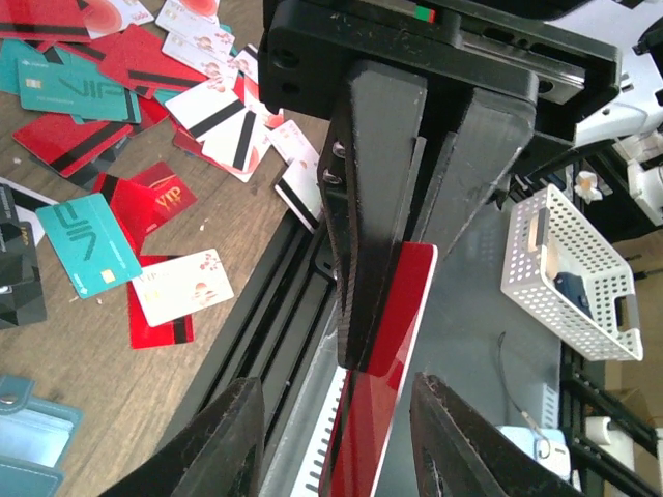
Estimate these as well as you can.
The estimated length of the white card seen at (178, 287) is 8.3 cm.
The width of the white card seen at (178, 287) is 5.4 cm.
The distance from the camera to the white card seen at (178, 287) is 38.5 cm.
